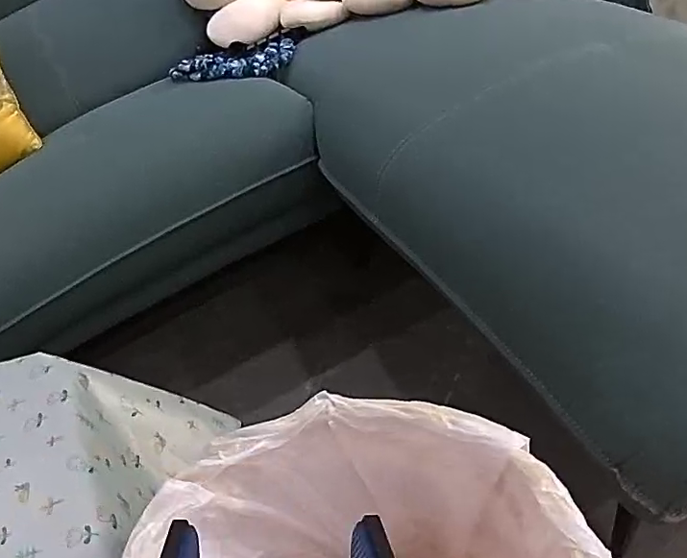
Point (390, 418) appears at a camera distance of 33 centimetres.
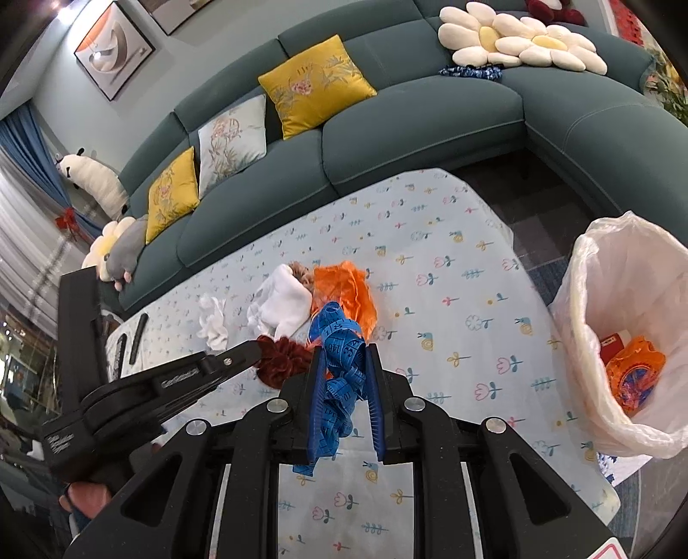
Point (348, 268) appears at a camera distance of 29 centimetres.
